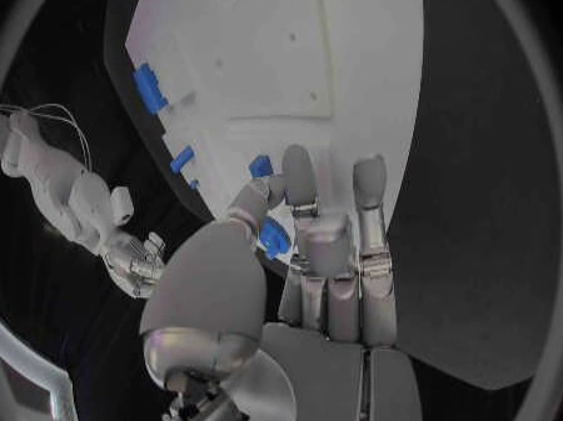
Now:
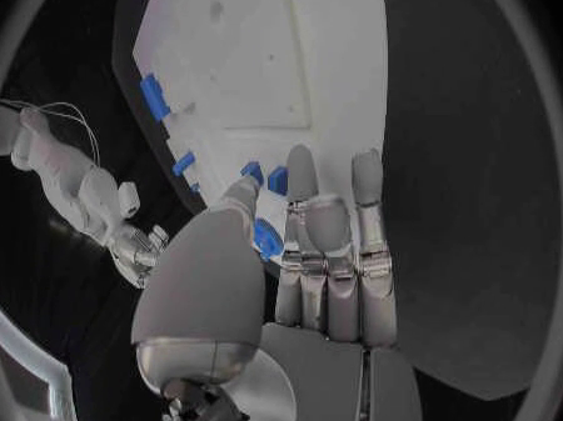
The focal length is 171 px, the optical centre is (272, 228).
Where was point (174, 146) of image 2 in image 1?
[171, 141]
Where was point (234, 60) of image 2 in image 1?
[246, 41]
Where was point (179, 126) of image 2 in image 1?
[177, 119]
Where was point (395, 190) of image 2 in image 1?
[419, 187]
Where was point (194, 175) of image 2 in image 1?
[193, 172]
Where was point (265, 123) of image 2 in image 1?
[281, 111]
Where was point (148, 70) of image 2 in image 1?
[142, 59]
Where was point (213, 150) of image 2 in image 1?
[215, 144]
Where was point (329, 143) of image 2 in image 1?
[353, 135]
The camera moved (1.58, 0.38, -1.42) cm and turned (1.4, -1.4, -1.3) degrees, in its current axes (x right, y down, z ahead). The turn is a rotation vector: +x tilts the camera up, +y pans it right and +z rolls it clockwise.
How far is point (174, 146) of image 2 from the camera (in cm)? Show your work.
In image 1: (171, 141)
Lens distortion: too large to triangulate
Depth by eye ~ 29.0 cm
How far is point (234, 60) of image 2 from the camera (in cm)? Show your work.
In image 1: (246, 41)
Lens distortion: too large to triangulate
Depth by eye ~ 10.5 cm
